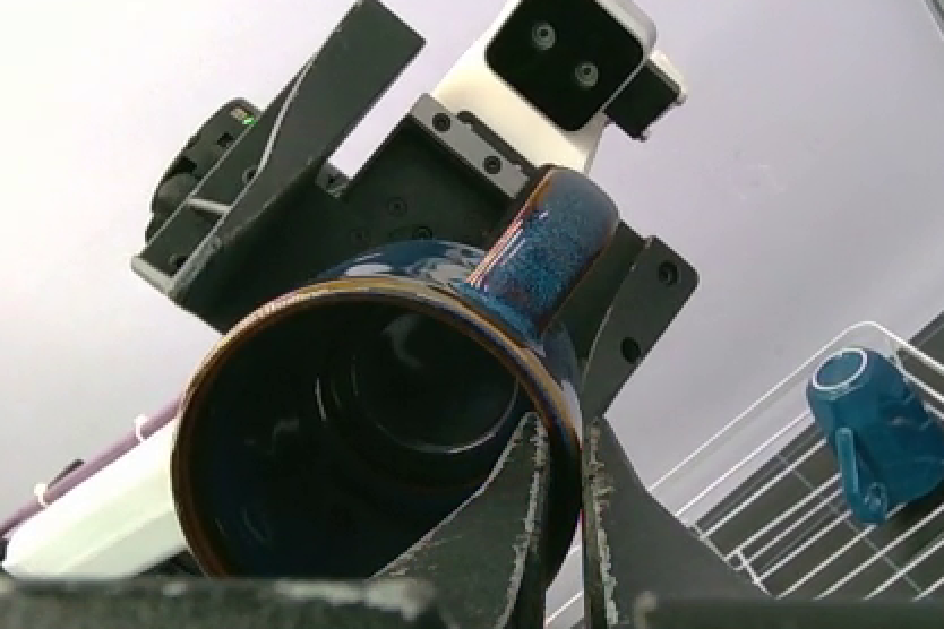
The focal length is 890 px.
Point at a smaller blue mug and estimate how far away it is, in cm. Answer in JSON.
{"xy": [879, 435], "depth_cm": 66.6}
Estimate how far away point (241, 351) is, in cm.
14.2
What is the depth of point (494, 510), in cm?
10.6
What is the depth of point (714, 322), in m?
0.90
